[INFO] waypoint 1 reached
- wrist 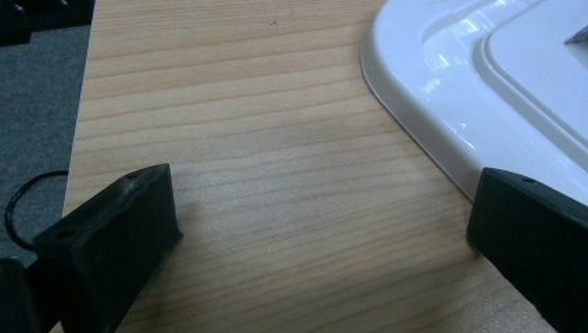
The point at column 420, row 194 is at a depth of 10.4 centimeters.
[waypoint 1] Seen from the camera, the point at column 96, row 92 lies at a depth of 12.2 centimeters.
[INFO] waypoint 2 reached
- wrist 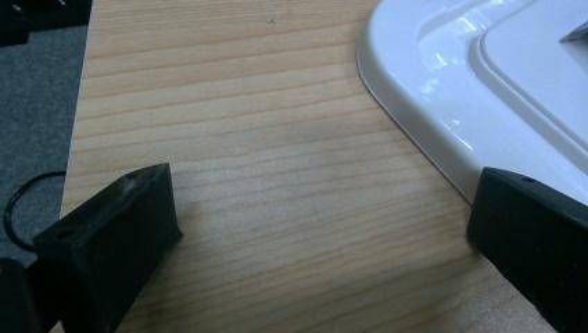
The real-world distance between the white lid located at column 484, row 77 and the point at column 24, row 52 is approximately 129.4 centimeters.
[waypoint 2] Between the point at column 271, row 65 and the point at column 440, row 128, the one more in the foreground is the point at column 440, row 128.
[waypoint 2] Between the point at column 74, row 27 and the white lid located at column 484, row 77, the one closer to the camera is the white lid located at column 484, row 77.
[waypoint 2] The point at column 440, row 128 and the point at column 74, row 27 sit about 127.5 centimeters from each other.
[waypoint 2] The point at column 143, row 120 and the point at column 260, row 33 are 6.3 centimeters apart.
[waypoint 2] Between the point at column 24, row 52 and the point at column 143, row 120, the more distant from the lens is the point at column 24, row 52.
